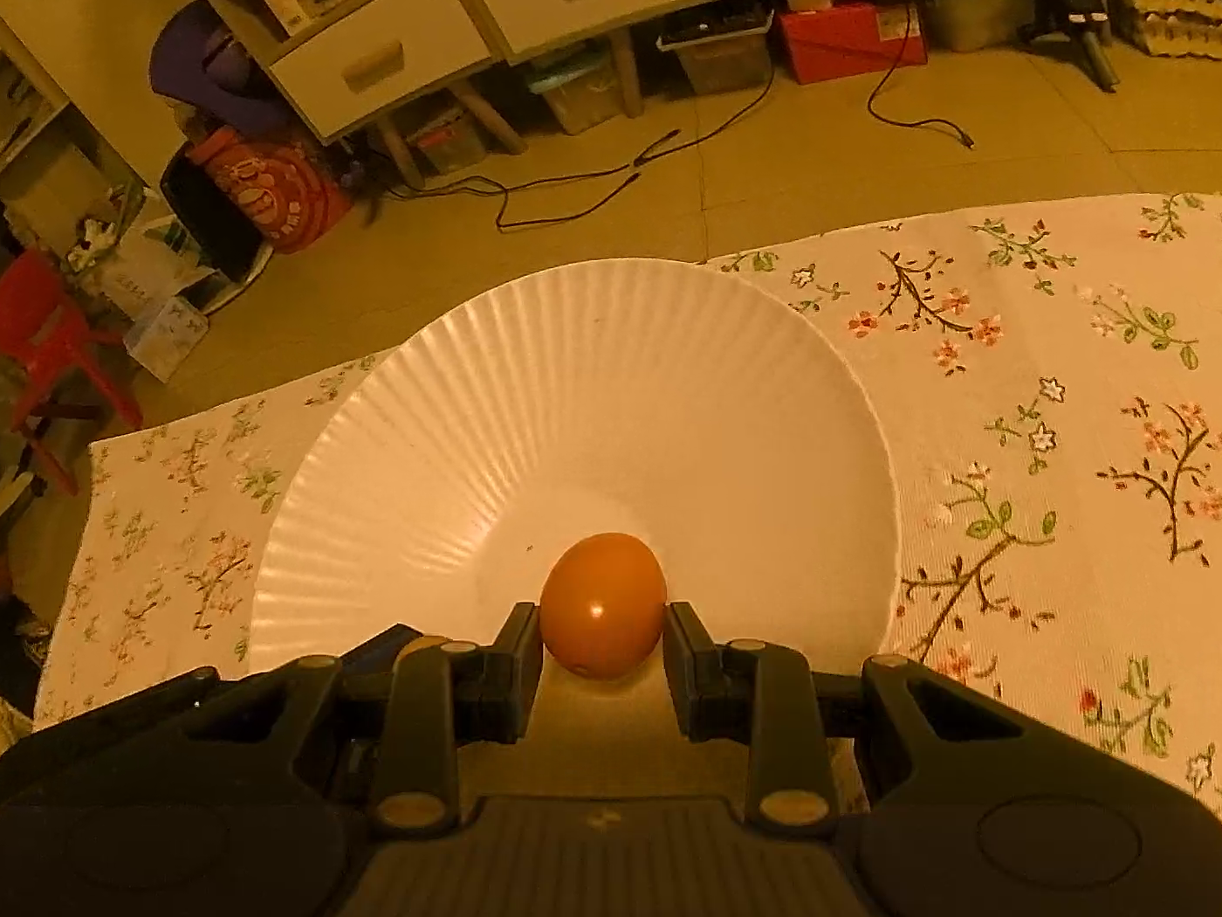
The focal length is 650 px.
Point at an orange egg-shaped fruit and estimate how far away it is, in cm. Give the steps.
Location: (603, 606)
Endpoints: (591, 680), (613, 533)
Apparent size = sqrt((613 - 591)^2 + (680 - 533)^2) = 149 px
Actual size: about 3.6 cm
Distance = focal length * actual size / apparent size = 650 * 3.6 / 149 = 15.7 cm
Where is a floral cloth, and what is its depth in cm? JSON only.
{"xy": [1088, 418], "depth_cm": 15.7}
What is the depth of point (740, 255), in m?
0.25
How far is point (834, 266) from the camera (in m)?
0.23
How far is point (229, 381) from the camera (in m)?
1.09
